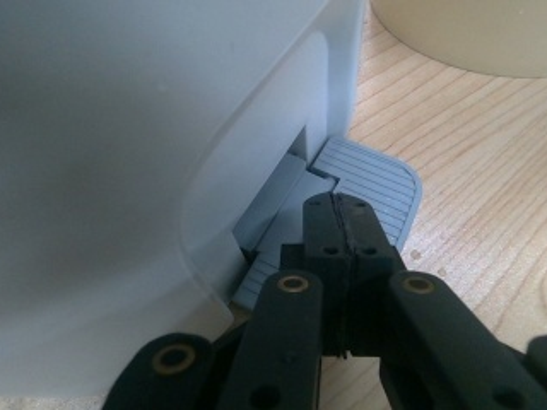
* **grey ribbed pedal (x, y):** (x=370, y=183)
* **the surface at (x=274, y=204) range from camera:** 5.1 inches.
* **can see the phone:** No.
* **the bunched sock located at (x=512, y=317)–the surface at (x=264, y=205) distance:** Can't see any bunched sock.
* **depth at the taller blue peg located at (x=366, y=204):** Not in view.
